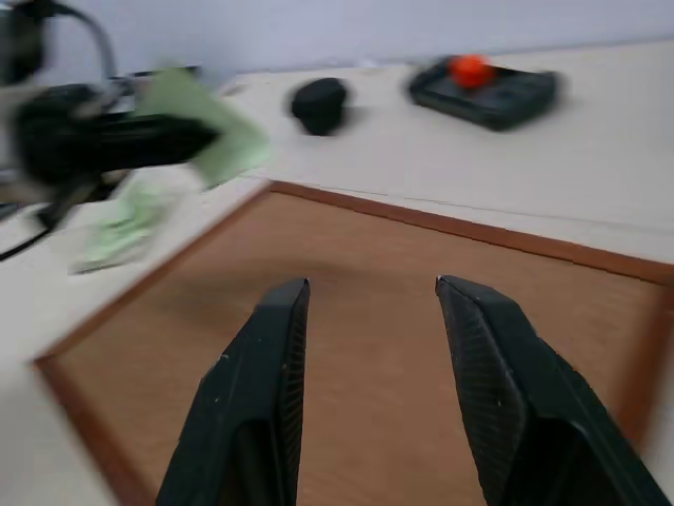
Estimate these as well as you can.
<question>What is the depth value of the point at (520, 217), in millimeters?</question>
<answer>311 millimeters.</answer>
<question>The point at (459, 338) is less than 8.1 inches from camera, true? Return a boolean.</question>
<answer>True</answer>
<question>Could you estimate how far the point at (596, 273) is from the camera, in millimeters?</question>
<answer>249 millimeters.</answer>
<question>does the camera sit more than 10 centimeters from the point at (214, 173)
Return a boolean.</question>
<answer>True</answer>
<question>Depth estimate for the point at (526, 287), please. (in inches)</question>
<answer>10.2 inches.</answer>
